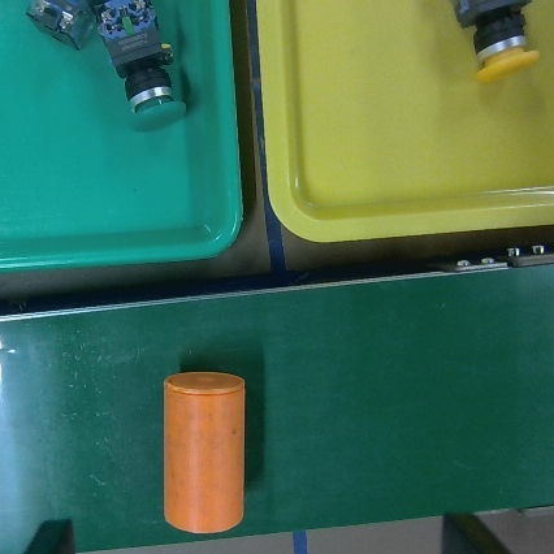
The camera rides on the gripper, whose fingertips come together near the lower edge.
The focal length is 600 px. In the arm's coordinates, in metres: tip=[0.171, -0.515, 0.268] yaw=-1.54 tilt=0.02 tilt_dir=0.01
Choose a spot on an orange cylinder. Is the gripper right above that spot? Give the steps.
Orange cylinder: at (202, 402)
Where the gripper would land: (232, 395)
Error right in the image ~ -0.016 m
Error up in the image ~ -0.003 m
Image right, in the arm's axes = (cos(yaw), sin(yaw)) = (cos(-1.54), sin(-1.54)) = (0.031, -1.000)
Image up, in the arm's axes = (-sin(yaw), cos(yaw)) = (1.000, 0.031)
Move = error right * image right + error up * image up = -0.016 * (0.031, -1.000) + (-0.003) * (1.000, 0.031) = (-0.003, 0.016) m
Target = tip + move = (0.171, -0.515) + (-0.003, 0.016) = (0.168, -0.499) m
Length of the move = sqrt((-0.003)**2 + 0.016**2) = 0.016 m
Lined up (within 0.02 m)? 0.016 < 0.02, so yes
